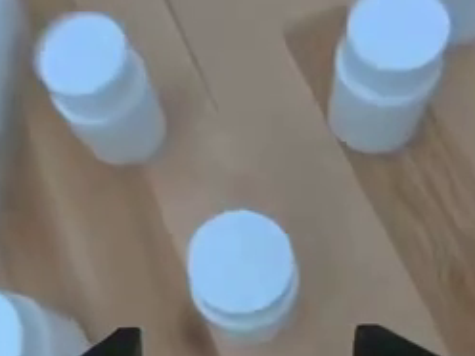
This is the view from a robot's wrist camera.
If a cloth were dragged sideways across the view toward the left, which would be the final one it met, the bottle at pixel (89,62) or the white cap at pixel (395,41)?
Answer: The bottle
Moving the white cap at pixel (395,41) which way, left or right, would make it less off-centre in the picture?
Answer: Left
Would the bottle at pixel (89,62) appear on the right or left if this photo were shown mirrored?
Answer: Right
